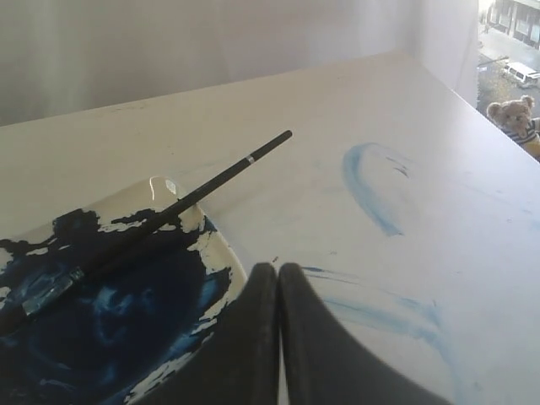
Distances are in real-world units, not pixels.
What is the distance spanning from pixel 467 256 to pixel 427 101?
0.922 ft

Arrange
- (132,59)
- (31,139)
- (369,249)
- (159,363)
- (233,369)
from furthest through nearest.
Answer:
(132,59) → (31,139) → (369,249) → (159,363) → (233,369)

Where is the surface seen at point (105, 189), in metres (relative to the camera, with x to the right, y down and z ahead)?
(-0.193, 0.006, 0.494)

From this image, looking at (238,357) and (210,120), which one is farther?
(210,120)

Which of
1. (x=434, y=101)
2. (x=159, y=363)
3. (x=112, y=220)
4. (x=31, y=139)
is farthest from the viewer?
(x=31, y=139)

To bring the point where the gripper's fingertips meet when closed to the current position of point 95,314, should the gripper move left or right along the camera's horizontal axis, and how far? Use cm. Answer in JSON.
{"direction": "left", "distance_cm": 13.8}

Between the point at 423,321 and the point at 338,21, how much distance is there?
1.940 feet

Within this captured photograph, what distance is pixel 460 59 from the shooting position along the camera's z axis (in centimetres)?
79.0

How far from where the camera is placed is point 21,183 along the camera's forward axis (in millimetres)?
540

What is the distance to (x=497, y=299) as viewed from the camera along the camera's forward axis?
286 mm

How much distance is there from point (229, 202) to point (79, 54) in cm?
49.4

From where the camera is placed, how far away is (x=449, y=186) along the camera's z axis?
39.5 cm

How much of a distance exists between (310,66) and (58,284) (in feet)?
1.891

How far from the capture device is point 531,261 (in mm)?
308

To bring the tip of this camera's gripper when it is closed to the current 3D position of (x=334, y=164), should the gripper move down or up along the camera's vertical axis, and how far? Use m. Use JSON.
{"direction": "up", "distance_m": 0.056}

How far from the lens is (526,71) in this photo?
1.922 m

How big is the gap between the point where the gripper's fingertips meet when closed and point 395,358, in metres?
0.180

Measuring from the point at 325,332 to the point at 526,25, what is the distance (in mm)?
2433

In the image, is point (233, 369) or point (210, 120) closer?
point (233, 369)

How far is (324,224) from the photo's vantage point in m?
0.377

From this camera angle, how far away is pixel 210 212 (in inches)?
16.60

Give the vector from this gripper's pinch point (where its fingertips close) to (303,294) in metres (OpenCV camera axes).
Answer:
(0.006, -0.008, -0.024)

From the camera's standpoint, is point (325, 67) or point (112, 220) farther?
point (325, 67)

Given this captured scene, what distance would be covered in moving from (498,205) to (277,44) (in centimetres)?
50.7

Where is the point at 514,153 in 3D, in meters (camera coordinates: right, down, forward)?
(0.246, -0.030, 0.422)

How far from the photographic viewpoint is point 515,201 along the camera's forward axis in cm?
36.5

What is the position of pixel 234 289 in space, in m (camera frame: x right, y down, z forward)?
(-0.026, 0.079, 0.309)
